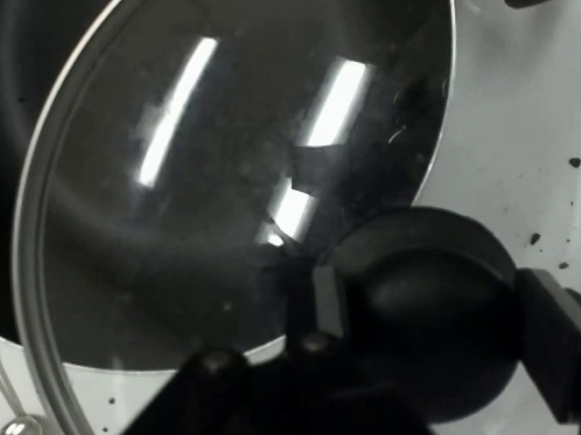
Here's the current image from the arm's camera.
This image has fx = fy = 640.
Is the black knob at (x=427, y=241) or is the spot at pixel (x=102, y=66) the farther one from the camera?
the spot at pixel (x=102, y=66)
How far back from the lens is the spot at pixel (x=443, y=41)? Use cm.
~20.7 centimeters
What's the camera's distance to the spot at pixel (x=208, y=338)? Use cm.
~22.1 centimeters
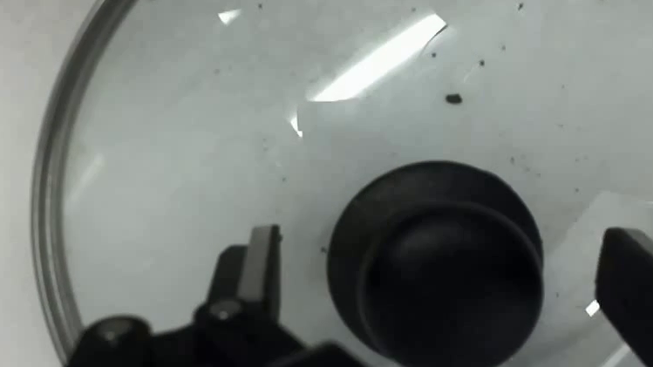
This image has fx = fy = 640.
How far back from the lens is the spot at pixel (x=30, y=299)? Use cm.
~22.2 centimeters
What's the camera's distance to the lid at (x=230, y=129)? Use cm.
~20.9 centimeters
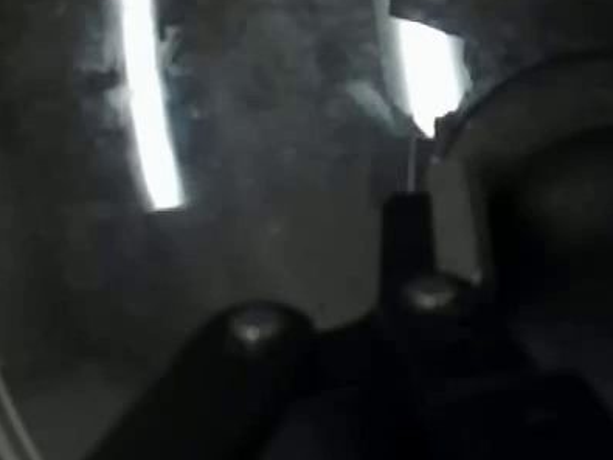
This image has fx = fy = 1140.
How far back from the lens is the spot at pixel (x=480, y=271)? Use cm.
~13.3 centimeters
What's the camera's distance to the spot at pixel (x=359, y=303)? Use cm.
~21.5 centimeters
